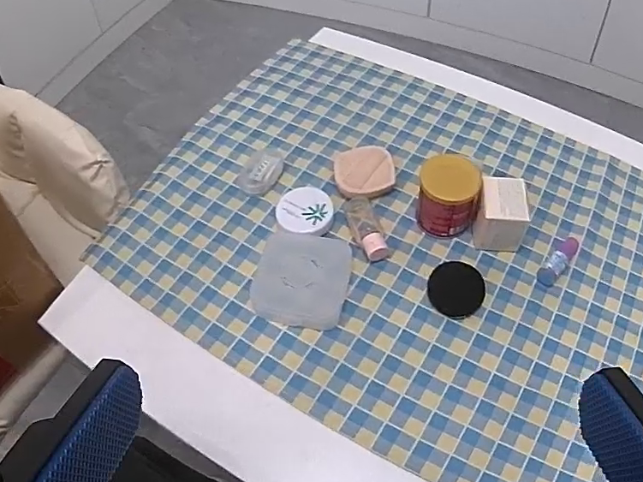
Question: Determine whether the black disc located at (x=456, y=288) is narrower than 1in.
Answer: No

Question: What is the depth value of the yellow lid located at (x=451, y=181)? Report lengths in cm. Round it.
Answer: 47cm.

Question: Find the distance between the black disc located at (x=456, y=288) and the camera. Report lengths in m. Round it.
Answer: Maybe 0.46m.

